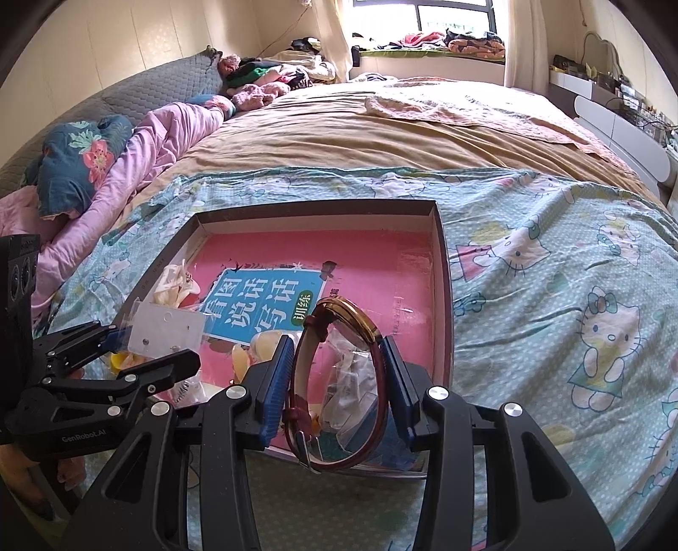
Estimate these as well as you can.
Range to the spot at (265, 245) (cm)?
About 28.6 centimetres

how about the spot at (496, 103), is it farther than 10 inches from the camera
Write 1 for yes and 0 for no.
1

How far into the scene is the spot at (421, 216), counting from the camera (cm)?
About 24.3 centimetres

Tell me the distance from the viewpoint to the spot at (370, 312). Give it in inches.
About 7.9 inches

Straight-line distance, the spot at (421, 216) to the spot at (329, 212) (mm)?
About 95 millimetres

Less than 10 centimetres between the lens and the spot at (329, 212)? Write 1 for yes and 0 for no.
0

